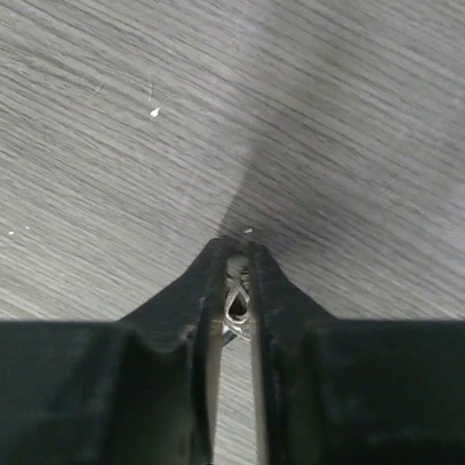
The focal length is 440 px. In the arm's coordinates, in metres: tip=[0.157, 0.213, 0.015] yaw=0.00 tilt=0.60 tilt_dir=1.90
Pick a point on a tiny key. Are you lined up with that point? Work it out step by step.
Tiny key: pixel (239, 306)
Spot straight below the gripper: (237, 250)
Error right in the image ≈ 0.002 m
Error up in the image ≈ -0.019 m
Image right, in the arm's axes = (cos(yaw), sin(yaw)) = (cos(0.00), sin(0.00)) = (1.000, 0.000)
Image up, in the arm's axes = (-sin(yaw), cos(yaw)) = (0.000, 1.000)
Move = error right · image right + error up · image up = 0.002 · (1.000, 0.000) + (-0.019) · (0.000, 1.000) = (0.002, -0.019) m
Goal = tip + move = (0.157, 0.213) + (0.002, -0.019) = (0.159, 0.194) m
Distance to move = √(0.002² + (-0.019)²) = 0.019 m
Lined up (within 0.02 m)? 0.019 < 0.02, so yes
